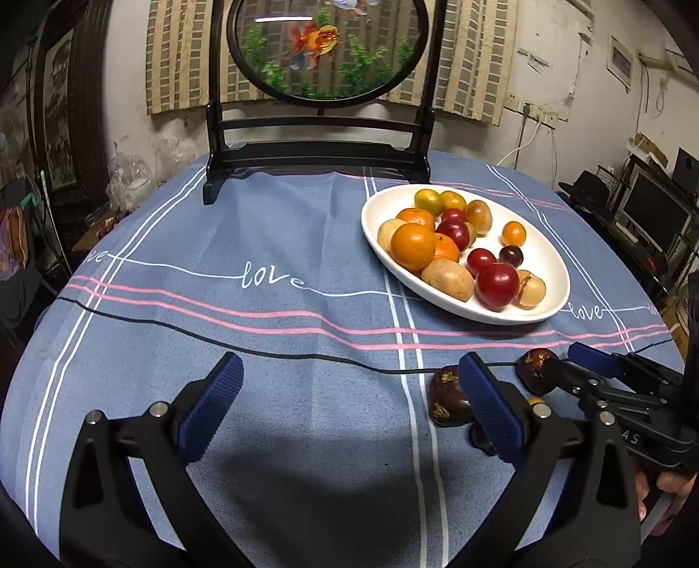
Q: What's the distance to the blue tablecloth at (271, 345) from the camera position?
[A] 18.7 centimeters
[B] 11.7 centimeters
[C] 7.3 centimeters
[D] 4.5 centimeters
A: [A] 18.7 centimeters
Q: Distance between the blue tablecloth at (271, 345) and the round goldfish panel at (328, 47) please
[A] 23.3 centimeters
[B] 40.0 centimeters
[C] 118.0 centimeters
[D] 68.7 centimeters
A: [B] 40.0 centimeters
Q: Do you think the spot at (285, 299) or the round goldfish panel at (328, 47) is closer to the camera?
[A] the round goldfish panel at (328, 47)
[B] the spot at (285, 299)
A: [B] the spot at (285, 299)
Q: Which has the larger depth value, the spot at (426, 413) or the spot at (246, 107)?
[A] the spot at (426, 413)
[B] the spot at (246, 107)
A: [B] the spot at (246, 107)
